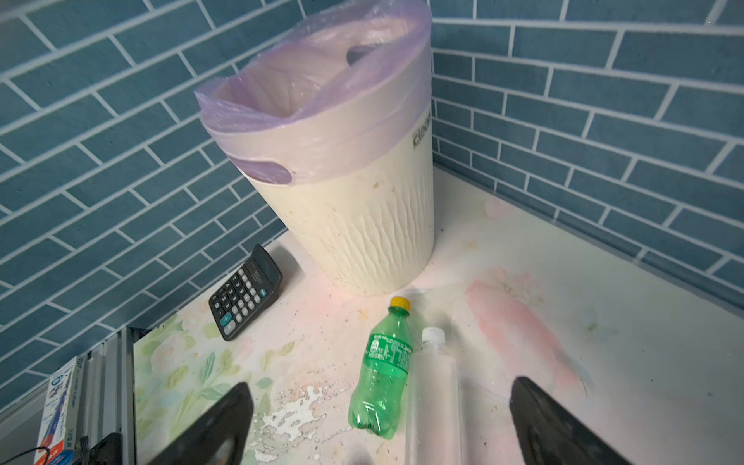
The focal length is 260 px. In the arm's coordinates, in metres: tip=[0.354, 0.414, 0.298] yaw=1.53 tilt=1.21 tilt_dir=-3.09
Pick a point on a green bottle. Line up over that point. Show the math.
Green bottle: pixel (376, 398)
Spot straight below the gripper: (432, 463)
Offset right in the picture ≈ -0.053 m
Offset up in the picture ≈ 0.054 m
Picture right, in the arm's axes = (cos(yaw), sin(yaw)) = (cos(1.53), sin(1.53)) = (0.041, 0.999)
Picture up, in the arm's axes = (-sin(yaw), cos(yaw)) = (-0.999, 0.041)
Move = offset right × picture right + offset up × picture up = -0.053 × (0.041, 0.999) + 0.054 × (-0.999, 0.041) = (-0.056, -0.051) m
Target = tip + move = (0.354, 0.414) + (-0.056, -0.051) = (0.298, 0.363) m
Length of the move = √((-0.056)² + (-0.051)²) = 0.076 m
Lined up before moving (within 0.02 m)? 0.076 ≥ 0.02, so no
